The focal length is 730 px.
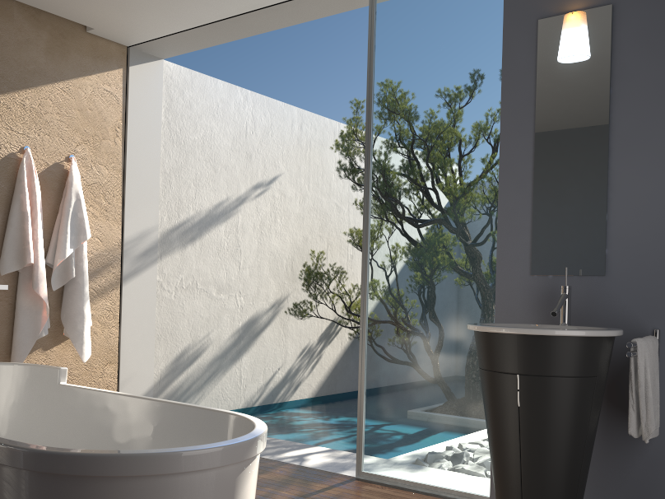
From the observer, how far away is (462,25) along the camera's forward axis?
13.5 ft

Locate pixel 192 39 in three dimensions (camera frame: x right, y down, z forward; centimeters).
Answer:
(-106, -159, 561)

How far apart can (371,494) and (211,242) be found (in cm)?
322

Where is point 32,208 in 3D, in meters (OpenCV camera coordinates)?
(-2.07, -0.28, 5.00)

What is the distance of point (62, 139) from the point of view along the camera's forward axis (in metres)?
5.32

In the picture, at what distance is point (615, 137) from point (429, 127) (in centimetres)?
107

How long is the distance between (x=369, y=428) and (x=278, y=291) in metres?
3.13

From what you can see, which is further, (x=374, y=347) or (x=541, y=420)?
(x=374, y=347)

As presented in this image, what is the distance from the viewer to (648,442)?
326 cm

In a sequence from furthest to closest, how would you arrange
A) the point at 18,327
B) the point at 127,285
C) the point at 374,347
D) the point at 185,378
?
the point at 185,378
the point at 127,285
the point at 18,327
the point at 374,347

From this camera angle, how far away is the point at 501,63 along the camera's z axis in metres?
3.95

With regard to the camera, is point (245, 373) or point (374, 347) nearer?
point (374, 347)

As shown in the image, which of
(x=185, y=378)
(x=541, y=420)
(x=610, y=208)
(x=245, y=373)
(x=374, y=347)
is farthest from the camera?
(x=245, y=373)

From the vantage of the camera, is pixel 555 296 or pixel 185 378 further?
pixel 185 378

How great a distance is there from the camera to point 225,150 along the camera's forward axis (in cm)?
667

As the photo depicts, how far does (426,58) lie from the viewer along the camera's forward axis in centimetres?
422

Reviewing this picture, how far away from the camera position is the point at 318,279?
23.2 ft

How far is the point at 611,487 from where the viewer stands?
10.9ft

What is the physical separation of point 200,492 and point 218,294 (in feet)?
15.0

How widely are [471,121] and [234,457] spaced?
2543 mm

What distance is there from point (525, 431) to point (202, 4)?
11.5 feet

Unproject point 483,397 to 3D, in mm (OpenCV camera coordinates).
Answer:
(657, 644, 3149)

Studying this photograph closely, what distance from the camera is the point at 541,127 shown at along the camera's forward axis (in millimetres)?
3659
